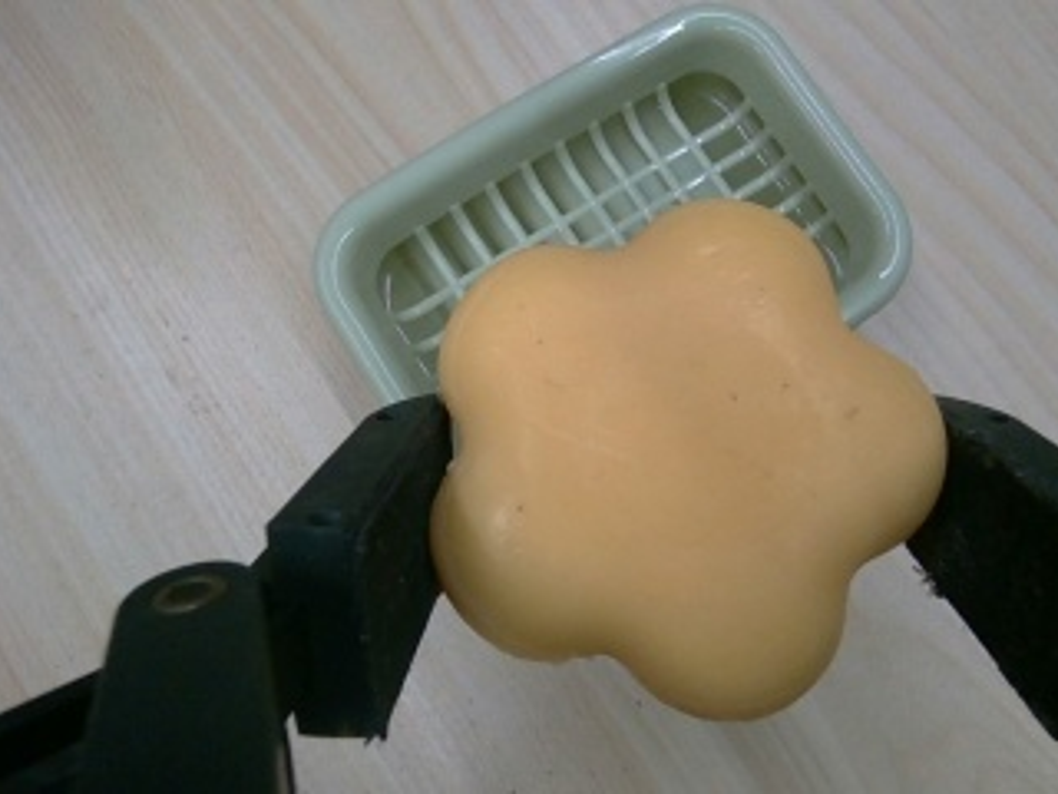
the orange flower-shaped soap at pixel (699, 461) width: 2 in
